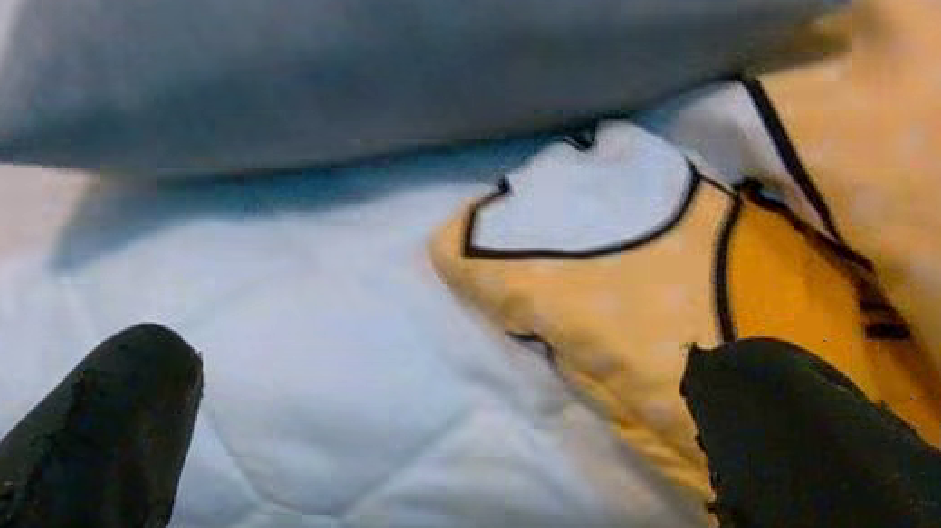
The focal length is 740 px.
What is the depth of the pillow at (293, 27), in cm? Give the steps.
Actual size ≈ 33.1 cm
Endpoints: (13, 27), (789, 27)
Apparent size = 789 − 13 = 776 px
Distance = focal length × actual size / apparent size = 740 × 33.1 / 776 = 31.6 cm
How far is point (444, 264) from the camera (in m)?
0.308
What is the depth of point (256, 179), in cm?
39.2
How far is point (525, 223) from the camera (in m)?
0.298
